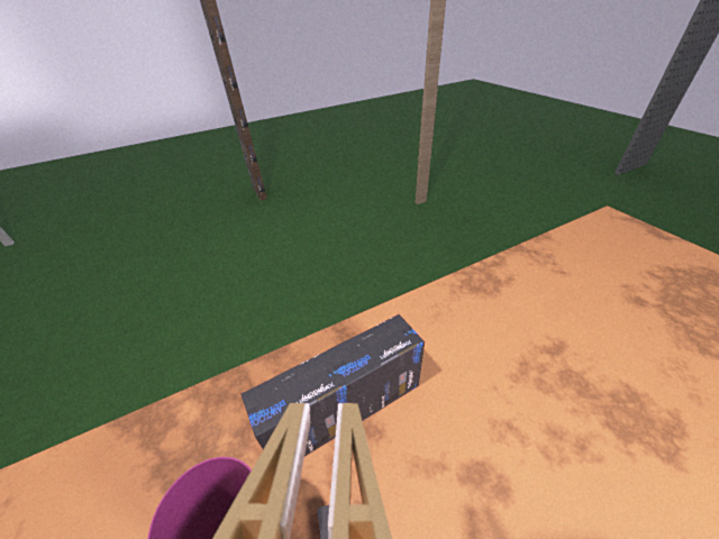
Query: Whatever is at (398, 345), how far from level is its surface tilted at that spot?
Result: 0 deg
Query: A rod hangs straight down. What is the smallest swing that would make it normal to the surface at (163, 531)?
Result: 88 deg
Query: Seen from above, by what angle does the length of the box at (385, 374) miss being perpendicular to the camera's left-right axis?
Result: 62 deg
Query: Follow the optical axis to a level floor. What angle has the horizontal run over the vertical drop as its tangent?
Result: 49 deg
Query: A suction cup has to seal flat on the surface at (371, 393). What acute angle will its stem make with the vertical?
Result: 90 deg
